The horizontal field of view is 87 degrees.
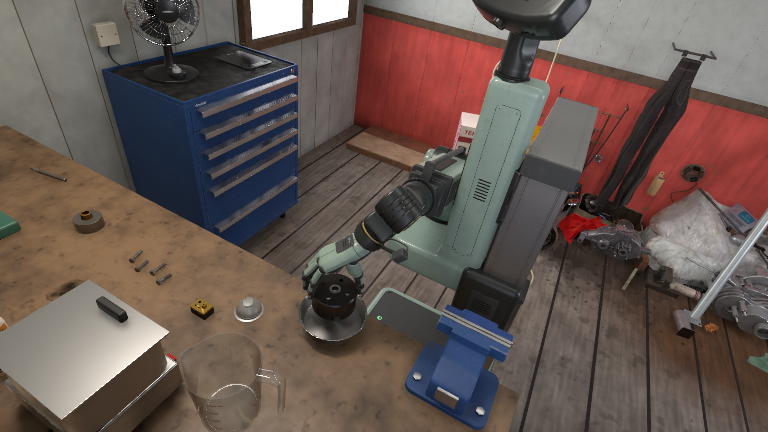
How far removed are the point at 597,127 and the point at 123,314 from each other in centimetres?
298.0

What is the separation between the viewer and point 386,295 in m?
1.823

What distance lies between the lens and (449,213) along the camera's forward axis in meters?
1.146

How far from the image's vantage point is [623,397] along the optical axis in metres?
1.867

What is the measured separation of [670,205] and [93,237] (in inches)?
127.56

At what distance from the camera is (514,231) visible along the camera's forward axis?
91.3 centimetres

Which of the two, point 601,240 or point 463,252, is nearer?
point 463,252

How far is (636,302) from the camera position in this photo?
2.379 meters

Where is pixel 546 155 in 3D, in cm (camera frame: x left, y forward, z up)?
(-32.5, 81.2, 12.1)

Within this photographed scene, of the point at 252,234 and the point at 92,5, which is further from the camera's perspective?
the point at 252,234

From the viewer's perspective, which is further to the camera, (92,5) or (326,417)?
(92,5)

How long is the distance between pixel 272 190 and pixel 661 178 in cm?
255.4

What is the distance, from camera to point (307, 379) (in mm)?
803

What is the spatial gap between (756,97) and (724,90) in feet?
0.527

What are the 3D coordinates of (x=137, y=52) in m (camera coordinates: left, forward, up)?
(1.058, 1.742, 0.702)

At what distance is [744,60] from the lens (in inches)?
90.24

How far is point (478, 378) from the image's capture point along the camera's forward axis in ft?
2.751

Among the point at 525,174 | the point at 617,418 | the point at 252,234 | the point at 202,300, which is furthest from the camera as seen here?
the point at 252,234

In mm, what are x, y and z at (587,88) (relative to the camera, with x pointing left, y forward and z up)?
(-1368, 2729, 857)

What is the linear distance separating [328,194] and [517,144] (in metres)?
2.129

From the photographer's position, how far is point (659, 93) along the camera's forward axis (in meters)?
2.362

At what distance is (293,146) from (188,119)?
0.690m

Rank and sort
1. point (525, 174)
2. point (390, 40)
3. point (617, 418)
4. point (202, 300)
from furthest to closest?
point (390, 40) → point (617, 418) → point (202, 300) → point (525, 174)
